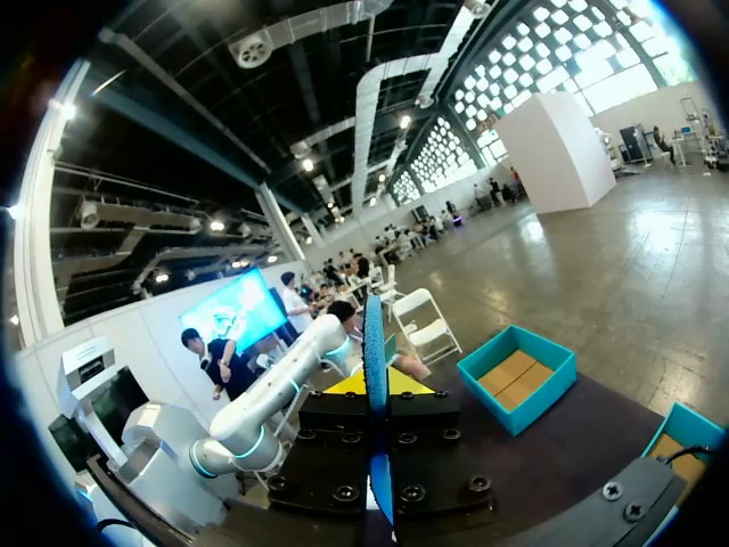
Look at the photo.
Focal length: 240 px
camera to the point at (574, 201) distance pls -> Approximately 13.2 feet.
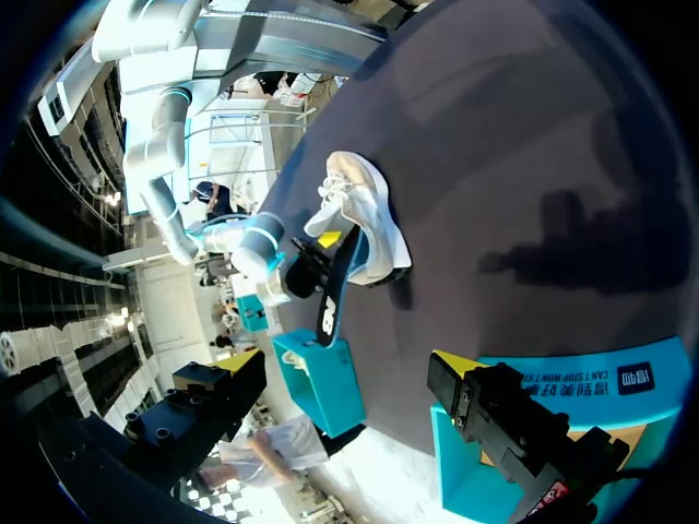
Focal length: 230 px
camera to the shoe @ (366, 207) distance pls -> Approximately 1.3 feet.
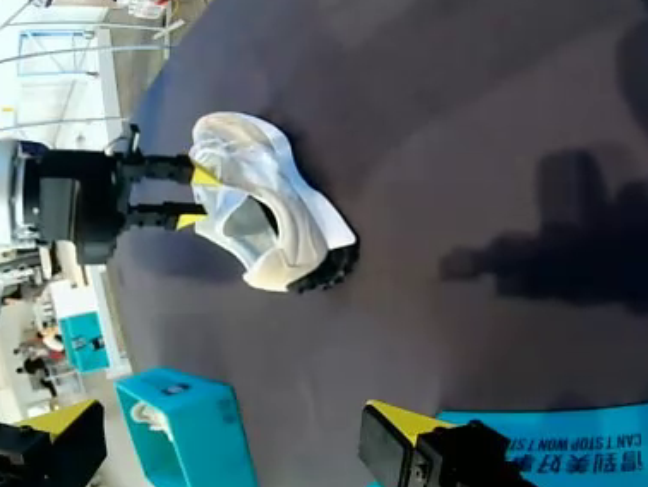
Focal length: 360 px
camera to the shoe @ (278, 201) distance pls -> Approximately 1.2 feet.
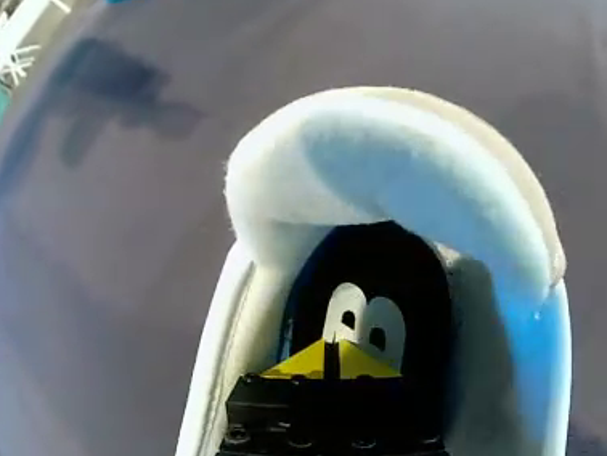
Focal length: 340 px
camera to the point at (138, 394) distance pls -> Approximately 0.5 feet.
